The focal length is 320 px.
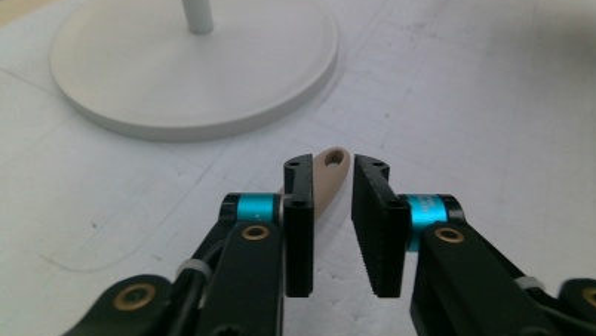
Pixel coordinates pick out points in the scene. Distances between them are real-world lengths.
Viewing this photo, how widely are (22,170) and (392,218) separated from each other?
0.198 m

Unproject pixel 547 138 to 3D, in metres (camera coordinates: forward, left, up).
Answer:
(0.203, -0.161, 0.019)

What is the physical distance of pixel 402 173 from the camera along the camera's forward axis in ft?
0.596

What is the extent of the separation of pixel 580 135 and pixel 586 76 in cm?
7.6

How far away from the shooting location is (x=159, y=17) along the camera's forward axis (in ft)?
0.832

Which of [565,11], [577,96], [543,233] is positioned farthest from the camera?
[565,11]

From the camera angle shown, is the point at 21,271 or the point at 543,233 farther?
the point at 543,233

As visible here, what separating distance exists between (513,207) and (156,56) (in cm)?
24.2

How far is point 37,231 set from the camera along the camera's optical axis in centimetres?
15.3

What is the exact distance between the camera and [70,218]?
158 mm

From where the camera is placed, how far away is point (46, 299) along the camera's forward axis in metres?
0.135

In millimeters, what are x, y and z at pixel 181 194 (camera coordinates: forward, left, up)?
(169, 61, -14)

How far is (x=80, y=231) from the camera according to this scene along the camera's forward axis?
0.154m

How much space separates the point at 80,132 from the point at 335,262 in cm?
16.8

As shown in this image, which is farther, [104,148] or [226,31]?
[226,31]

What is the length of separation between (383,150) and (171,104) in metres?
0.131

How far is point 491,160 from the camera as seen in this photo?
19.0 cm

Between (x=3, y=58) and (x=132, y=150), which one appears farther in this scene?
(x=3, y=58)

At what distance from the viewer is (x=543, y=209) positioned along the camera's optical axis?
0.171m

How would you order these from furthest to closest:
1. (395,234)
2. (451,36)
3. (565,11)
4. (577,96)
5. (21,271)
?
(565,11) > (451,36) > (577,96) > (21,271) > (395,234)

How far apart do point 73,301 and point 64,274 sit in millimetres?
14

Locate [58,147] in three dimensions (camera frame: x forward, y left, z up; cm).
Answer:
(18.5, 13.8, 1.2)

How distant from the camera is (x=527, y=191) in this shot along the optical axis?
178 millimetres
